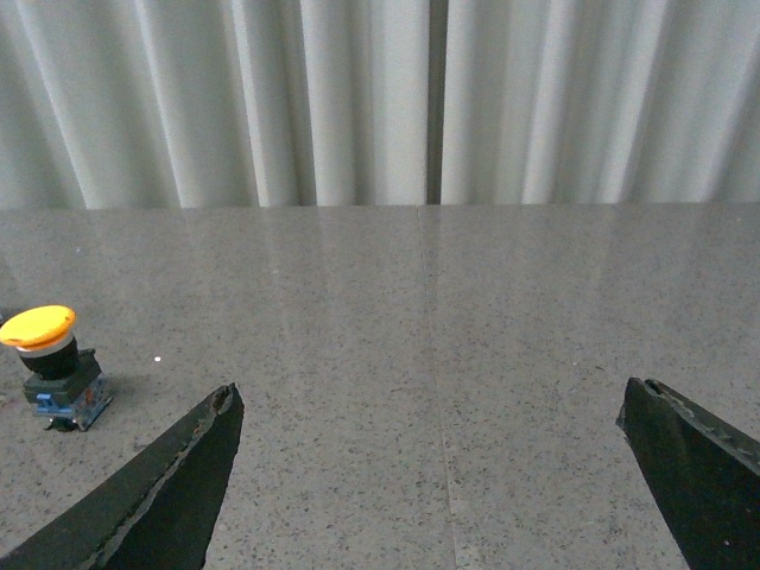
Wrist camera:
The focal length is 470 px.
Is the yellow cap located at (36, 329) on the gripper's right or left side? left
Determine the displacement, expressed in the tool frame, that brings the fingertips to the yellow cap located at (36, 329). 206 mm left; 84 mm down; 144 mm forward
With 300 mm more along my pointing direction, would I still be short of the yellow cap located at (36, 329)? no
